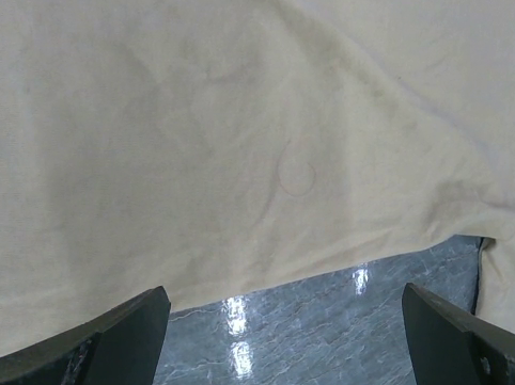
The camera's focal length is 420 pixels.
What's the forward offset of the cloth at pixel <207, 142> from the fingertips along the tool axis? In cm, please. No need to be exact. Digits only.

9

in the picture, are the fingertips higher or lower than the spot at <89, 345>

higher

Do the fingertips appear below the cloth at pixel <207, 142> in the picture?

yes

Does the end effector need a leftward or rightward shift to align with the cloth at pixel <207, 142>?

left

